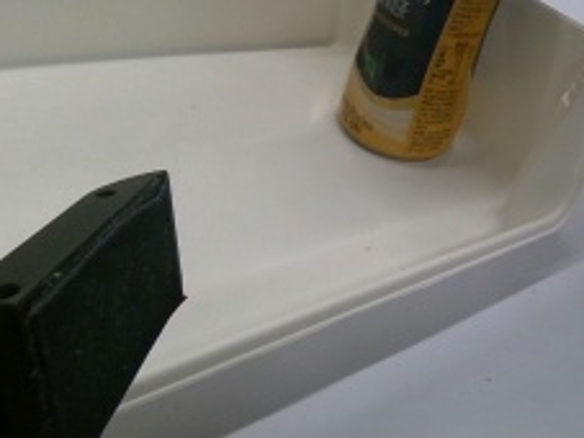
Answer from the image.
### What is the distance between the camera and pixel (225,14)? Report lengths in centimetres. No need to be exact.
~31 centimetres

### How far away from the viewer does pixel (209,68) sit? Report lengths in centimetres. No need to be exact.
~30 centimetres

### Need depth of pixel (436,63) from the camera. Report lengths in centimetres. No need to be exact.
~23 centimetres

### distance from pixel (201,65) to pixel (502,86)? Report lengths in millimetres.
~157 millimetres

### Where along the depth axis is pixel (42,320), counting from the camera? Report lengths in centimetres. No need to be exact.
~7 centimetres

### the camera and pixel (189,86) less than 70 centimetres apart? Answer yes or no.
yes

